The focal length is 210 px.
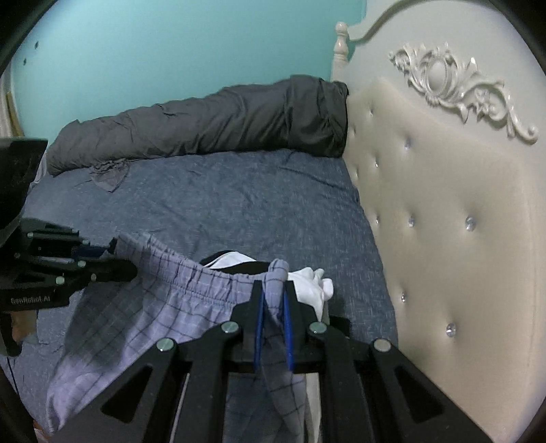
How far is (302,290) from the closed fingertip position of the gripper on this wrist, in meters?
0.136

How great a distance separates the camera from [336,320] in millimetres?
321

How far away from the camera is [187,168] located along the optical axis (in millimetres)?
711

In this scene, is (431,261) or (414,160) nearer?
(431,261)

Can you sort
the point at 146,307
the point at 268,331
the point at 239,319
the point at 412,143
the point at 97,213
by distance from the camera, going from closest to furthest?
1. the point at 239,319
2. the point at 268,331
3. the point at 146,307
4. the point at 412,143
5. the point at 97,213

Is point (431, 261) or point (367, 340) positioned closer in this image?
point (431, 261)

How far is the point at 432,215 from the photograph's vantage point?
0.809ft

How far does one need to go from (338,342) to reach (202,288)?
0.100 metres

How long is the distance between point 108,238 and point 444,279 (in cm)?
78.2

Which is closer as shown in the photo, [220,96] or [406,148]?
[406,148]

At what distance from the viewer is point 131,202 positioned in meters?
0.594

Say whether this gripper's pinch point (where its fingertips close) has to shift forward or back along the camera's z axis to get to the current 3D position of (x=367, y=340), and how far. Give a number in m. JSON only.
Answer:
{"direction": "forward", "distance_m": 0.176}

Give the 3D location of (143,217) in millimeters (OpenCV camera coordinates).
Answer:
(-393, -50, 550)

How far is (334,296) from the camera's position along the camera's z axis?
0.375 m

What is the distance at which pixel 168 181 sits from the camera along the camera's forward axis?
665 mm

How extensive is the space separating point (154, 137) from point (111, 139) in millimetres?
302

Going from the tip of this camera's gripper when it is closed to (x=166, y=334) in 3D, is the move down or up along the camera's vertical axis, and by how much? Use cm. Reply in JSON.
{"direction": "down", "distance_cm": 3.5}

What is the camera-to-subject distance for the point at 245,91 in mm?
724

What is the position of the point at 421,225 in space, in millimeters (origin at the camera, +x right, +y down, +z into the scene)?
(239, -13, 277)

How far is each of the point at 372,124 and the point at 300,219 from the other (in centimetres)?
31.2

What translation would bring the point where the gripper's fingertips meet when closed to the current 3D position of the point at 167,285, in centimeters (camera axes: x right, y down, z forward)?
(-8.3, 0.4, 1.6)

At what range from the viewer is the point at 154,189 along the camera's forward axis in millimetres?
637

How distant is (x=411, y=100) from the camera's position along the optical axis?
267mm

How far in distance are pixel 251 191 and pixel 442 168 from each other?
19.51 inches

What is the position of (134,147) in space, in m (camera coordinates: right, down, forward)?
(-0.617, -0.388, 0.730)

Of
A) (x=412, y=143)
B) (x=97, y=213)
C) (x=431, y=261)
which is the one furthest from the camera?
(x=97, y=213)

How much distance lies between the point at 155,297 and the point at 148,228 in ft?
1.523
